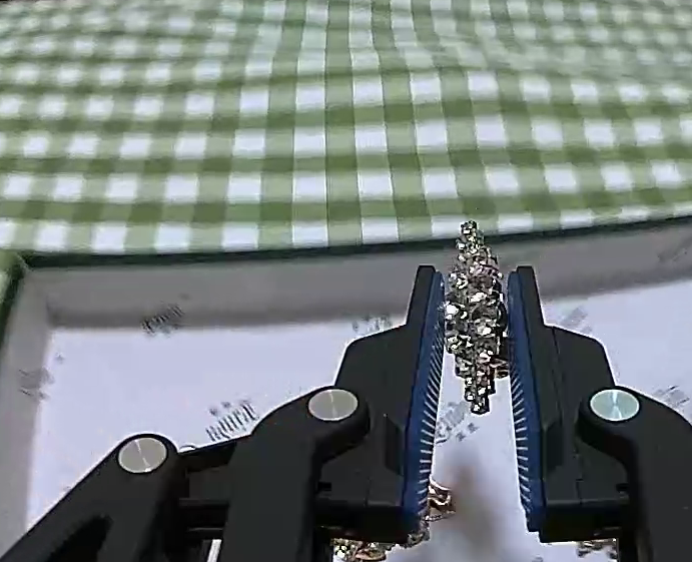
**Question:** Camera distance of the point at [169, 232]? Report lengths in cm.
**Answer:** 25.4 cm

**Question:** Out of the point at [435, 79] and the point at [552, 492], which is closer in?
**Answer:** The point at [552, 492]

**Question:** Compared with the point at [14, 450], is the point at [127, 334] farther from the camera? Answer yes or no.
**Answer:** Yes

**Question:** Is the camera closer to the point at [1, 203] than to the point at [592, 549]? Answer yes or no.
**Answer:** No

